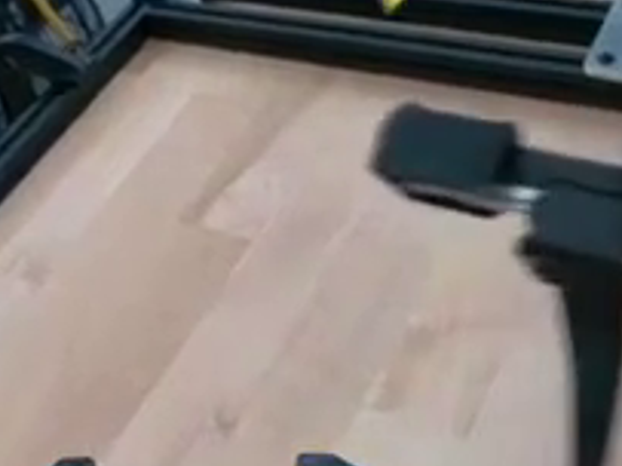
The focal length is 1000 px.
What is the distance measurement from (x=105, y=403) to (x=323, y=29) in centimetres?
29.4

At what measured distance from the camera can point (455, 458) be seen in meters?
0.43

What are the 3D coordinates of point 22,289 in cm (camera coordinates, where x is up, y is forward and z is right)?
(-3.0, 52.2, -15.6)

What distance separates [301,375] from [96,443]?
0.330 ft

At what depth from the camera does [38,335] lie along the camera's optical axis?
49.7cm

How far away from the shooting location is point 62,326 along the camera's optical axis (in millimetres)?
501

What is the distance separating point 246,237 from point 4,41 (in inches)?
9.07

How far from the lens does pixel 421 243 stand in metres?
0.53

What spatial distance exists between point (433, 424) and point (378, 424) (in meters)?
0.02

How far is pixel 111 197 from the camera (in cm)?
57.1

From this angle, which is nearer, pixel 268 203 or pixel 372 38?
pixel 268 203

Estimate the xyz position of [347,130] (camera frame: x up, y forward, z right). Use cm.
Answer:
(5.8, 59.6, 1.8)

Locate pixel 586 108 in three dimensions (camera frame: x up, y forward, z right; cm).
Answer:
(6.6, 58.7, 14.4)

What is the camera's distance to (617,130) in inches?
22.53

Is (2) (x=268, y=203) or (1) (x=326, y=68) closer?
(2) (x=268, y=203)

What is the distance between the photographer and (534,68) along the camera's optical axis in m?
0.59

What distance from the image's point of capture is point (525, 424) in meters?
0.44

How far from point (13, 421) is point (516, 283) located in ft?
0.82

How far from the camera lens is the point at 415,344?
478 mm

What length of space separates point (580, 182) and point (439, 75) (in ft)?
1.16
